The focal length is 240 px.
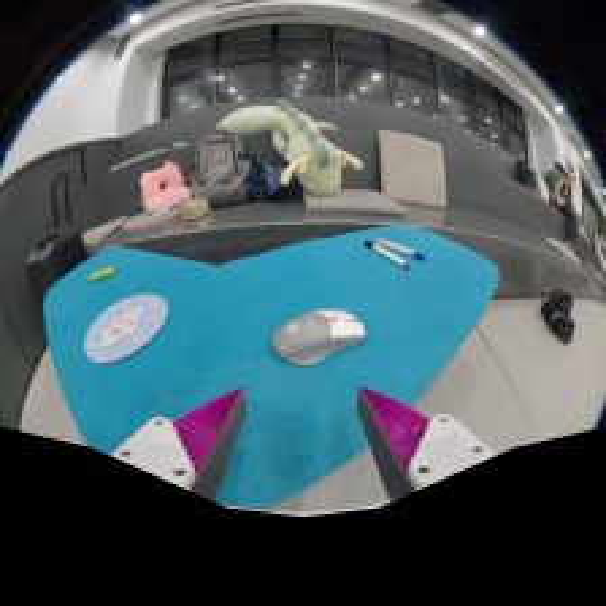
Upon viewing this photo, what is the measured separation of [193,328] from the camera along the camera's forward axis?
0.346m

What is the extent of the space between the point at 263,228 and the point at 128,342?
0.640 metres

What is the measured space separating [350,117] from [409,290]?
1633 mm

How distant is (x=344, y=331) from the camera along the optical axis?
12.01 inches

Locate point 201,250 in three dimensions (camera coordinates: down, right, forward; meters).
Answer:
(-0.203, -0.398, 0.852)

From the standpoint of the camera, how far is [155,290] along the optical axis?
44.5cm

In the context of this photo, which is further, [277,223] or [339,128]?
[339,128]

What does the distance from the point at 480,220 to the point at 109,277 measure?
185.7cm

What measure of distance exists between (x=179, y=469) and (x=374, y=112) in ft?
6.754

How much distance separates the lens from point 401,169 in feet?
3.802

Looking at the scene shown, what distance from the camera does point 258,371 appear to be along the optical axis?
28.1 cm

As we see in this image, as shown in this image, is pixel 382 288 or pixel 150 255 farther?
pixel 150 255

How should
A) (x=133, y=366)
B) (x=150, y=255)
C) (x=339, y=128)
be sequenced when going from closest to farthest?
(x=133, y=366), (x=150, y=255), (x=339, y=128)

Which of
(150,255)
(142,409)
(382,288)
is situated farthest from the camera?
(150,255)

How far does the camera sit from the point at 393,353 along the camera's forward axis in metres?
0.308

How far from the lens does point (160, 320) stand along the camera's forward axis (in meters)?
0.358

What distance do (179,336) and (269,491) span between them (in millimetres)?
259

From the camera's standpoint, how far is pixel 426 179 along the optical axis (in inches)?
46.46

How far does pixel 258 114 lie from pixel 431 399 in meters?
1.609

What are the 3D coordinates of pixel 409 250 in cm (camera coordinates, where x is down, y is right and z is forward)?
(-13.9, 28.5, 57.9)

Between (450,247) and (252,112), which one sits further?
(252,112)

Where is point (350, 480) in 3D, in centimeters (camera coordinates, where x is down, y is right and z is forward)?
(46.7, 12.3, 47.9)

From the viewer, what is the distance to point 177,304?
1.322ft
